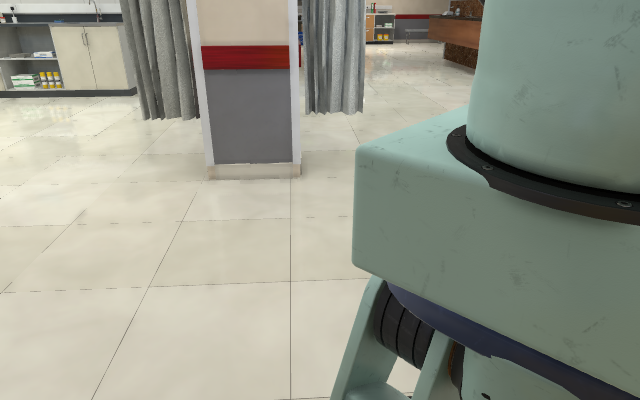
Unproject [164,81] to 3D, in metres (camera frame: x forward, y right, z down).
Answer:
(2.770, -1.029, -0.784)

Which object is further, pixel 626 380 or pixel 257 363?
pixel 257 363

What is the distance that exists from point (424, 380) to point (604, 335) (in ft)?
0.772

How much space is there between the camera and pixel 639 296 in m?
0.160

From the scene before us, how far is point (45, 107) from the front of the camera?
4.975 m

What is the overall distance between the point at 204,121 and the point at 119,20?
4.017m

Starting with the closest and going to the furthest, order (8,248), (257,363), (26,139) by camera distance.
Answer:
(257,363) → (8,248) → (26,139)

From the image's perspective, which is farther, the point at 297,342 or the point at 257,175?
the point at 257,175

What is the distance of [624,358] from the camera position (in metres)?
0.171

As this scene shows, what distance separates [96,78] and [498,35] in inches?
243.47

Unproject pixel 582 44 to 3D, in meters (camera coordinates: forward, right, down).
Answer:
(0.159, 0.100, -0.059)

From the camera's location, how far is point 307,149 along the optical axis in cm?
348.8

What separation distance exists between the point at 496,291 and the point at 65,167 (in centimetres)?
352.2

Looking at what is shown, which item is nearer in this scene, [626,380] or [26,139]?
[626,380]

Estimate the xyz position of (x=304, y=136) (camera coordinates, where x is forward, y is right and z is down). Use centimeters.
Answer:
(383.9, -14.2, -58.2)

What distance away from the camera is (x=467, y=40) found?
7.137 meters

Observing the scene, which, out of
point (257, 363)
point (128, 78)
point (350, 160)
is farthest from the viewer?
point (128, 78)

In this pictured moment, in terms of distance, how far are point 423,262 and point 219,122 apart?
8.688 feet

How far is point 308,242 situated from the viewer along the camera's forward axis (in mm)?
2108

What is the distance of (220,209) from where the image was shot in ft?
8.053

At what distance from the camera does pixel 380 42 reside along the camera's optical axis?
13.286 metres

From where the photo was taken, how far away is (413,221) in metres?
0.220

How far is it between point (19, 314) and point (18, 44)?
558.6 centimetres
